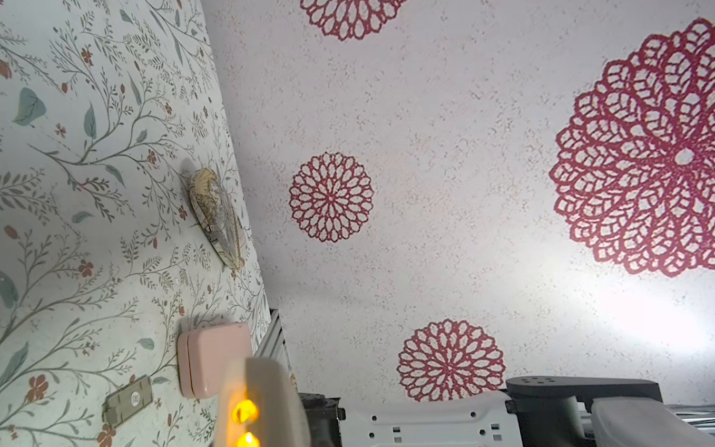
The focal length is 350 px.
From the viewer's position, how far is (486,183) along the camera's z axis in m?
0.740

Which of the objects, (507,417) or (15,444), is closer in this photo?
(15,444)

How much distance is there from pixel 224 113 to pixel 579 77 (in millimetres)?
605

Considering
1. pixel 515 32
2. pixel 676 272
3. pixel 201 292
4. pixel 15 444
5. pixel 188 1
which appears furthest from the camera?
pixel 676 272

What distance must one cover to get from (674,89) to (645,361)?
1.481 ft

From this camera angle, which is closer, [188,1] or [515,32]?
[188,1]

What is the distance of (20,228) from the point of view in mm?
186

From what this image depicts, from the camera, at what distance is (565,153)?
73.4 centimetres

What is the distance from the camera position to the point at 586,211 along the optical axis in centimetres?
75.1

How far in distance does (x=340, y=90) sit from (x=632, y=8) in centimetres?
45.5

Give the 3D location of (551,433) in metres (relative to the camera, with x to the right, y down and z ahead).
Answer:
(0.199, 0.211, 0.420)

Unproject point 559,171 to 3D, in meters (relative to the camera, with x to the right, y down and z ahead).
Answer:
(0.341, -0.081, 0.739)

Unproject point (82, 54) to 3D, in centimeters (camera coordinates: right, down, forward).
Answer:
(-24.3, -14.3, 28.0)

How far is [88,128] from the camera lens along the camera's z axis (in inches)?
10.59

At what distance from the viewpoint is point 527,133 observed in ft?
2.386

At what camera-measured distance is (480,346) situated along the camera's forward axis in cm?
79.4

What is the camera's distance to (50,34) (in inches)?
9.70

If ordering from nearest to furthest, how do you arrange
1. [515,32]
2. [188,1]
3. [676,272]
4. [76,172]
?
[76,172], [188,1], [515,32], [676,272]

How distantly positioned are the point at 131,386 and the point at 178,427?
0.090 meters

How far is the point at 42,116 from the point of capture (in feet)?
0.728

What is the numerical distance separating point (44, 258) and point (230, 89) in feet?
1.854

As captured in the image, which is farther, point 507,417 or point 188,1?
point 188,1

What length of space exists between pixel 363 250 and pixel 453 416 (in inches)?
14.85
